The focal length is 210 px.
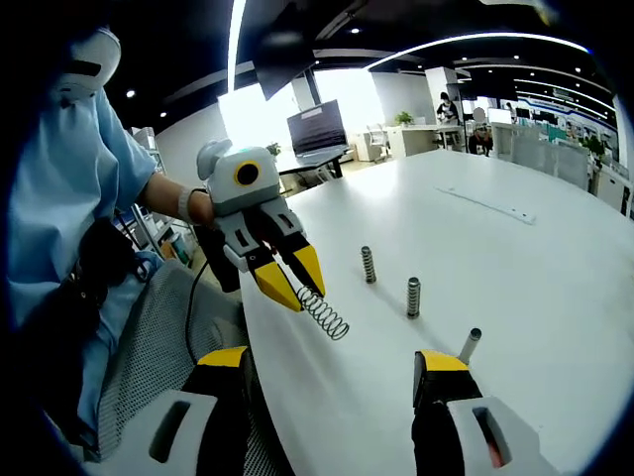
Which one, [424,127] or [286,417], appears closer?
[286,417]

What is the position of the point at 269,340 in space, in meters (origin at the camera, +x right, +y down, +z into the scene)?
(-0.079, 0.121, 0.264)

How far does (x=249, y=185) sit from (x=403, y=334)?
0.776 ft

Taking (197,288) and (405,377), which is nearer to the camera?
(405,377)

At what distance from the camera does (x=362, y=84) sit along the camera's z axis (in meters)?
3.57

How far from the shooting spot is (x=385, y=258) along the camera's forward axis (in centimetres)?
34.7

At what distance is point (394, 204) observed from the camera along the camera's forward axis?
51.2 cm

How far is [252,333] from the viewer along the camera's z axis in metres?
0.28

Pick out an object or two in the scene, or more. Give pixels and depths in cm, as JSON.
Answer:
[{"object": "bare pin", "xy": [471, 345], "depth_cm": 14.2}]

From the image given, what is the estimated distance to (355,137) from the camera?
411.0 cm

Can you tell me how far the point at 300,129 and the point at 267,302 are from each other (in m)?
0.96

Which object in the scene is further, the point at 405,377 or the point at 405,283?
the point at 405,283

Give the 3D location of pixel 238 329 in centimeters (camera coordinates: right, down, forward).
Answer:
(-15.2, 13.1, 31.8)

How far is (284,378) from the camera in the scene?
0.692ft

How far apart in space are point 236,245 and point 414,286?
18.4 cm

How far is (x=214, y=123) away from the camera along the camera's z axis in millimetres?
3070

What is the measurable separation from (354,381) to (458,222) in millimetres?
365

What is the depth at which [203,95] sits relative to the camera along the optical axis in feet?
8.79
